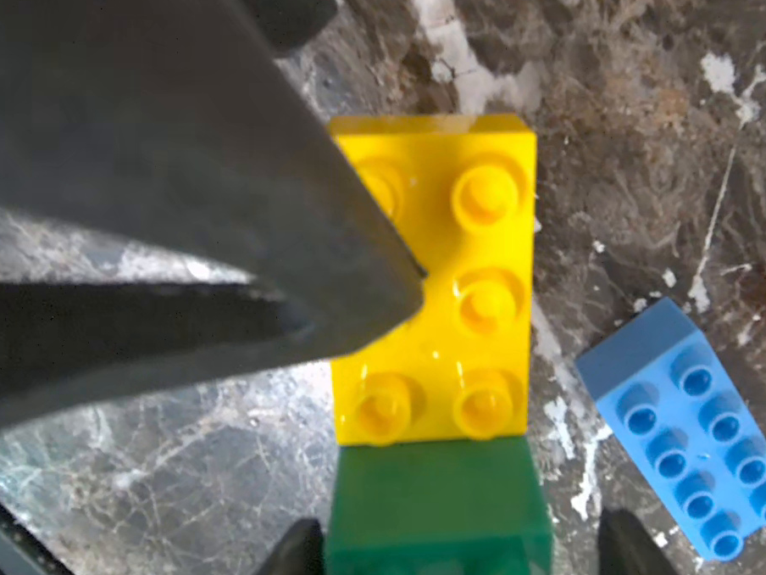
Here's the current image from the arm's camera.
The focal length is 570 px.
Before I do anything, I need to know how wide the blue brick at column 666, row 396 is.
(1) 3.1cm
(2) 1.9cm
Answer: 1
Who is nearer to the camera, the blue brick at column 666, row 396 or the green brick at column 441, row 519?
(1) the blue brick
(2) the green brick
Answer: 2
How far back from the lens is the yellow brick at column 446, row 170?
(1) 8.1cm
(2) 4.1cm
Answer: 1
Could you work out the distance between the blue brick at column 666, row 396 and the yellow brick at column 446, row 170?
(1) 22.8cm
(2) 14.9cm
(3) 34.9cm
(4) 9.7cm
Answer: 4
